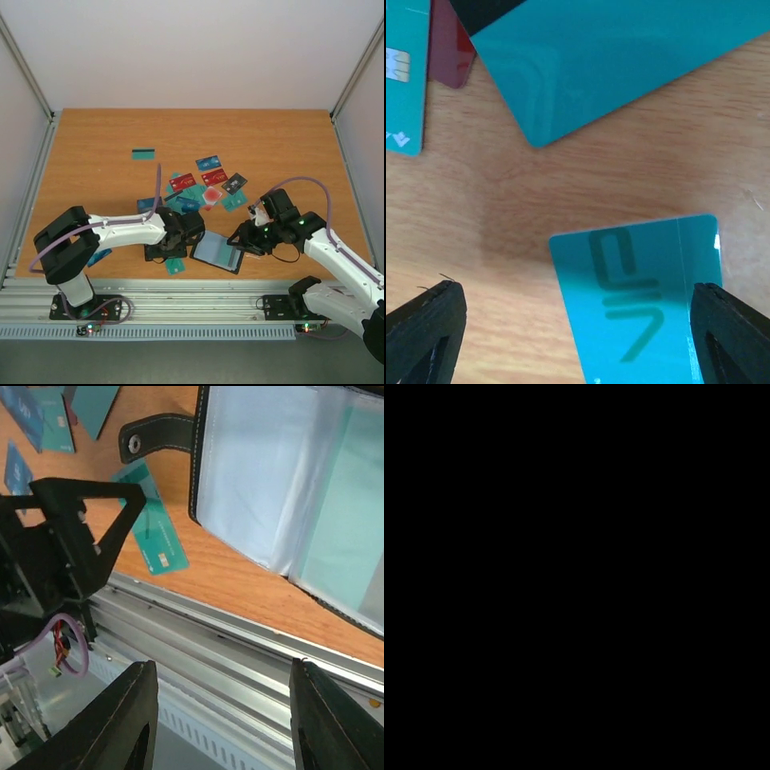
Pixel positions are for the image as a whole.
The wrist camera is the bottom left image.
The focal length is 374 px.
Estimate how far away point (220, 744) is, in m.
0.317
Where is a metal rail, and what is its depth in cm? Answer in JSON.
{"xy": [233, 636], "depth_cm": 29.0}
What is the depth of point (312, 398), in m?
0.150
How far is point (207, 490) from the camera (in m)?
0.210
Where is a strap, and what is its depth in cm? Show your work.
Location: (153, 430)
Opposite edges: (153, 415), (159, 449)
Size in the image = √((159 − 153)² + (449 − 415)²) = 35 px
True size ≈ 1.9 cm
Depth = focal length × true size ÷ size in the image = 374 × 1.9 ÷ 35 = 20.3 cm
